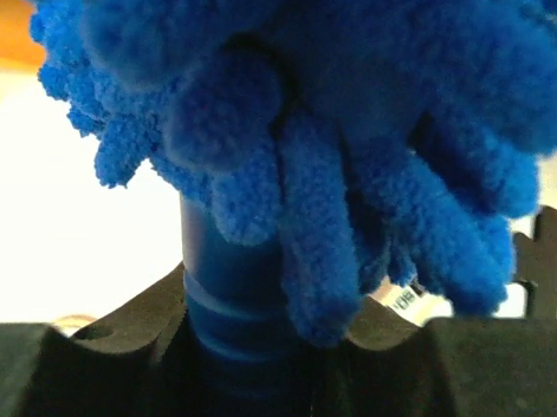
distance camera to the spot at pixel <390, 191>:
6.2 cm.
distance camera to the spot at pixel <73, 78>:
6.4 cm.
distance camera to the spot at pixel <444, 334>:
4.0 cm.
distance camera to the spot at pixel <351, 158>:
6.1 cm.
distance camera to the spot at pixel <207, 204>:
6.4 cm.
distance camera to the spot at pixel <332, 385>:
7.4 cm.
